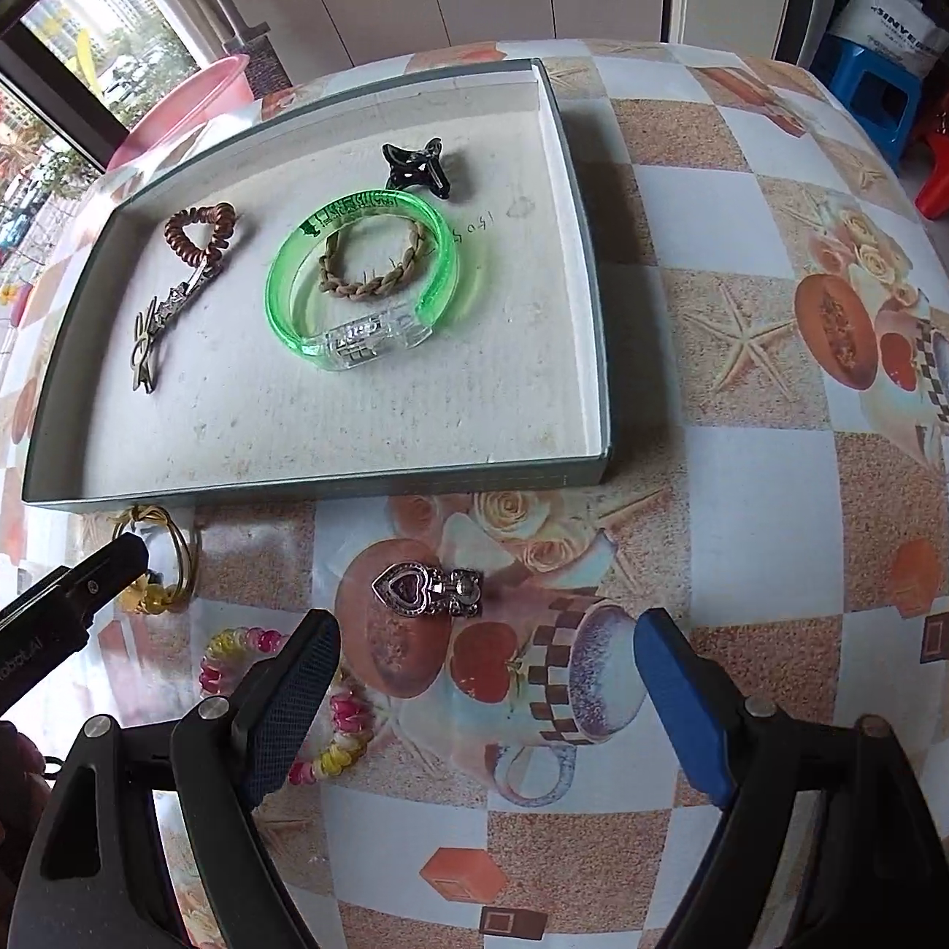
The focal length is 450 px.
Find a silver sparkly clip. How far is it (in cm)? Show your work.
Pixel: (406, 588)
Opposite edges: (427, 566), (427, 615)
Size in pixels = 615 − 566 = 49 px
Actual size ≈ 1.5 cm
Distance from the camera = focal length × actual size / size in pixels = 450 × 1.5 / 49 = 13.8 cm
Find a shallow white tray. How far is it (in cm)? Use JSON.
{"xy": [503, 400], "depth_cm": 14.4}
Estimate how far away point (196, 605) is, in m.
0.154
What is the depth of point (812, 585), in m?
0.120
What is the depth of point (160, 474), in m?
0.164
